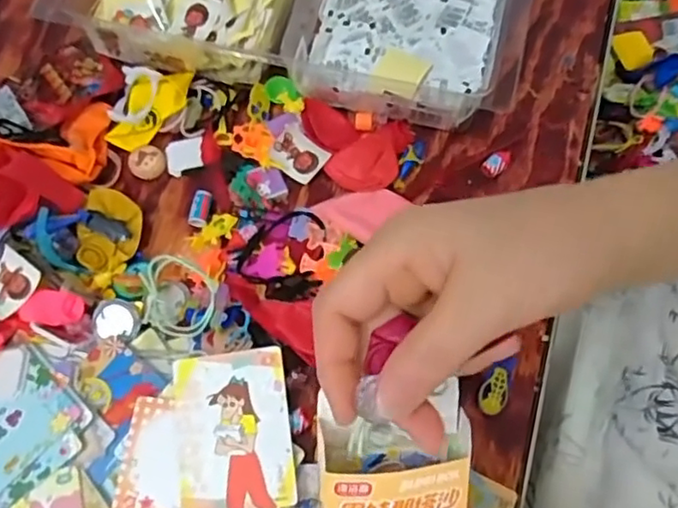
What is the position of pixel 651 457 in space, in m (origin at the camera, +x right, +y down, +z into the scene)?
(0.177, 0.114, 0.357)

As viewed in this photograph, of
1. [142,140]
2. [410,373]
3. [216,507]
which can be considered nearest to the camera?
[410,373]

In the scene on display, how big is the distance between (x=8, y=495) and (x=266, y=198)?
224mm

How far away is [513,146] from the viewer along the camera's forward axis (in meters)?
0.44

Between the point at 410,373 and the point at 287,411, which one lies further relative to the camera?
the point at 287,411

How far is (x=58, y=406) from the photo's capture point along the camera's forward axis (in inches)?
14.39

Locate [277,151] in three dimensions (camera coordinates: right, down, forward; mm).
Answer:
(-42, -71, 436)

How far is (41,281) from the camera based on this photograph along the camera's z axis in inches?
15.49

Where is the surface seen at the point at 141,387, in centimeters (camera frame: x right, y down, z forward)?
(-11.3, 7.7, 37.2)

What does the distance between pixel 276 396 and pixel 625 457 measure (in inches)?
8.30

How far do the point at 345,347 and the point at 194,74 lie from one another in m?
0.29

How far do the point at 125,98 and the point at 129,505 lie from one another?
0.27 meters

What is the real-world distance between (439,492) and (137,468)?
170 millimetres

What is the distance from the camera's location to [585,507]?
406 mm

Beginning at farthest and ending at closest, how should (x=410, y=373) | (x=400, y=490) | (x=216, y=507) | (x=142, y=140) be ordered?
(x=142, y=140), (x=216, y=507), (x=400, y=490), (x=410, y=373)

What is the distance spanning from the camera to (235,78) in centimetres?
45.7

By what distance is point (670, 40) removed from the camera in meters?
0.72

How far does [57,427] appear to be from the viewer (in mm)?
360

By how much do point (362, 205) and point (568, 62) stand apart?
19.9cm

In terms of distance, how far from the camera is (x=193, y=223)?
16.71 inches

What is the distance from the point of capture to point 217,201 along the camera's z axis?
0.43m

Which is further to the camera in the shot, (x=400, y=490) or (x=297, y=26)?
(x=297, y=26)

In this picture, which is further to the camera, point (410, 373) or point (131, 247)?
point (131, 247)
